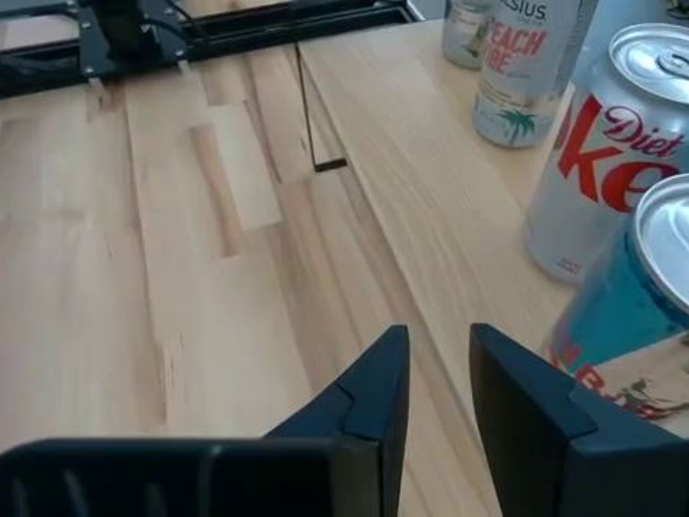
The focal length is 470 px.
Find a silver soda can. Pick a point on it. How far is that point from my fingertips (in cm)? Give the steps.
Where the fingertips would meet: pixel (445, 341), depth ≈ 10.9 cm
Silver soda can: pixel (536, 35), depth ≈ 25.9 cm
Ahead = object depth - fingertip depth = 25.9 - 10.9 = 15.0 cm
Right of the fingertips ≈ 6.5 cm
Down from the fingertips ≈ -14.5 cm
Total distance = √(ahead² + right² + down²) = √(15.0² + 6.5² + (-14.5)²) = 21.9 cm
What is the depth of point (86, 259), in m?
0.443
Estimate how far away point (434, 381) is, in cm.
38.8
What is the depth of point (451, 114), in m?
0.351
